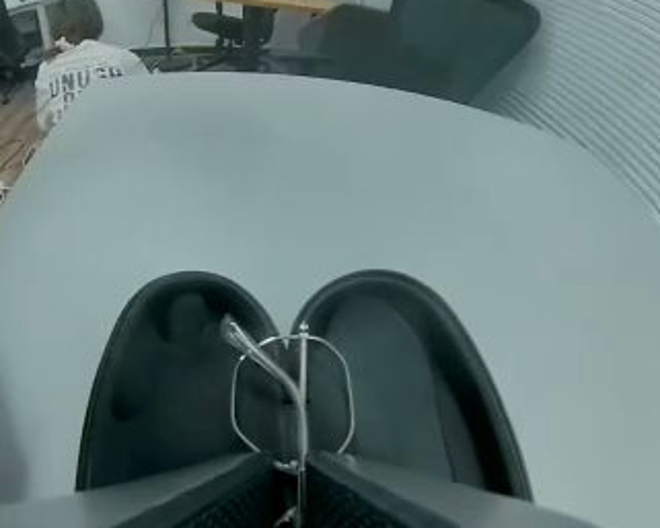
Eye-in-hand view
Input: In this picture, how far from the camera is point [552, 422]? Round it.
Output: 0.15 metres
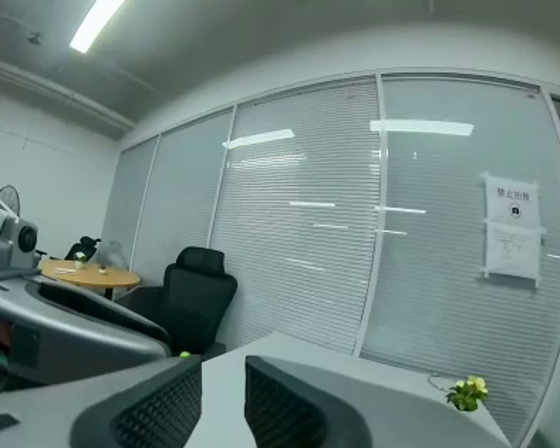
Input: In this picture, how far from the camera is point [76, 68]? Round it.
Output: 1.66 metres
